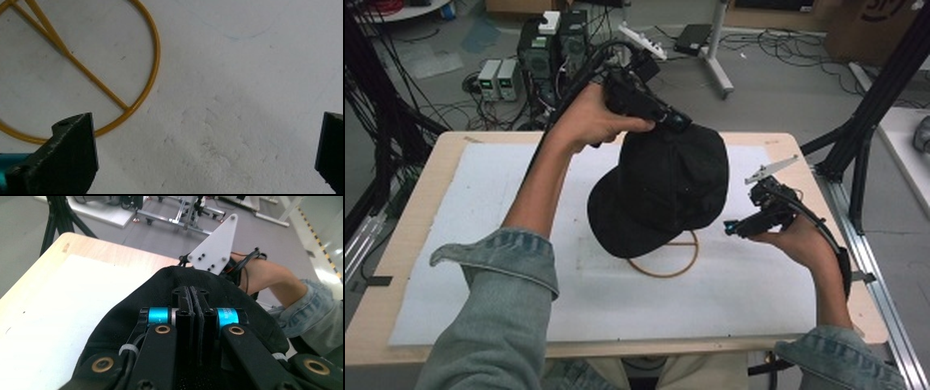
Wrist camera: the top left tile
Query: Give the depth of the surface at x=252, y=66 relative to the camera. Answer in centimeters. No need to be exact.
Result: 22 cm or so.
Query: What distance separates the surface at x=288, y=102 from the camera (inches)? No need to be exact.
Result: 8 in, roughly.
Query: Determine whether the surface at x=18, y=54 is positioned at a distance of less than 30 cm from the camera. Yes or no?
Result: yes
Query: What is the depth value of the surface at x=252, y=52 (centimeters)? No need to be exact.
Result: The surface at x=252, y=52 sits about 23 cm away.
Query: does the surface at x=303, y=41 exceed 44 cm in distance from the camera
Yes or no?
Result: no
